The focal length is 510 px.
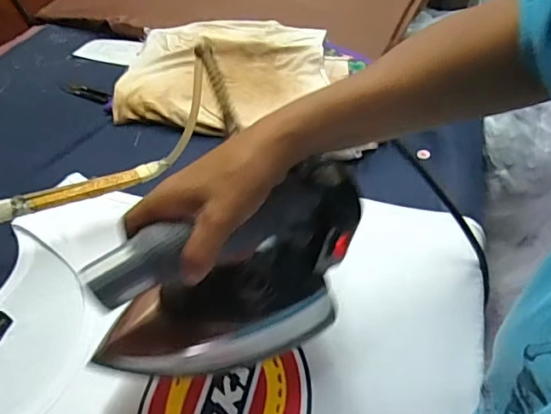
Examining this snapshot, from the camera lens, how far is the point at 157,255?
1.064 ft

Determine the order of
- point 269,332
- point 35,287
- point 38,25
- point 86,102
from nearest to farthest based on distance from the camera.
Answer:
point 269,332, point 35,287, point 86,102, point 38,25

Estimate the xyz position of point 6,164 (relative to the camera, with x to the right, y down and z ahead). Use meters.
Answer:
(-0.374, -0.060, 0.690)

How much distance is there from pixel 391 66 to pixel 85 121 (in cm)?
53.0

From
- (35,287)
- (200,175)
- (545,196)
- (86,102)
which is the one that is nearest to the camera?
(200,175)

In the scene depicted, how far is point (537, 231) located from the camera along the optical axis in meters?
0.948

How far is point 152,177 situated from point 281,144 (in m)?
0.273

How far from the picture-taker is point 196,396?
44.2cm

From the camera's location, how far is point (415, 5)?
3.301 feet

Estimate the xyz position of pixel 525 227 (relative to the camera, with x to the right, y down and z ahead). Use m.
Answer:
(0.437, 0.032, 0.908)

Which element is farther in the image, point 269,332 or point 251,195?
point 269,332

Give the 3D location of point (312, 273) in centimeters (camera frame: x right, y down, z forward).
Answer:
(2.9, 5.0, 40.0)

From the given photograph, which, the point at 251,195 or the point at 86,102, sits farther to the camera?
the point at 86,102

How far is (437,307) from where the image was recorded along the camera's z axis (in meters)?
0.523

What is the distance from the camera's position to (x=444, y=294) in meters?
0.532

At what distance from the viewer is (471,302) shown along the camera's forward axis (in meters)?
0.520

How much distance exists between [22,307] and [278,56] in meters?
0.496

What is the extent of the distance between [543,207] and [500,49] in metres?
0.645

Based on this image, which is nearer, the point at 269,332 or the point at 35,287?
the point at 269,332

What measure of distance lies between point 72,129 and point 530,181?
0.700m

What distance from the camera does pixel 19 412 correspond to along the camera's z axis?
43.5 cm

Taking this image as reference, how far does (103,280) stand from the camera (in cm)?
31.7

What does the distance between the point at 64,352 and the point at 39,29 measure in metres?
0.688
